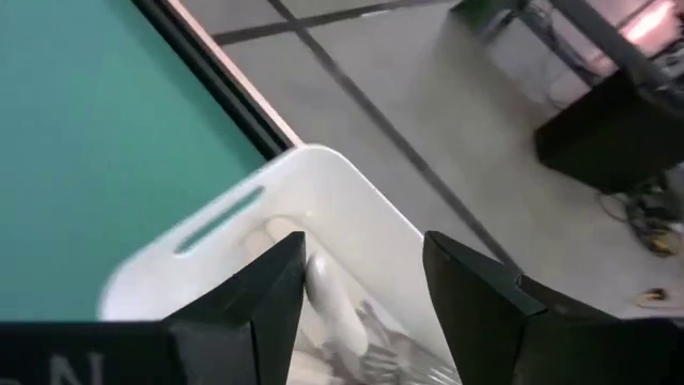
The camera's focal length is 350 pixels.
**Question:** lateral offset of the white-handled fork at column 327, row 305 from the gripper fingers? (Unit: centimetres) Answer in JSON. Count right as positive.
**Answer:** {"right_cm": -1.4}

**Question:** lateral offset of the white tray at column 320, row 203 from the gripper fingers? (Unit: centimetres) Answer in JSON. Positive means right.
**Answer:** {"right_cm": -2.4}

**Question:** Estimate how much forward motion is left before the fingertips draw level with the white tray at column 320, row 203. (Unit: centimetres) Answer in JSON.
**Answer:** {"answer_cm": 11.2}

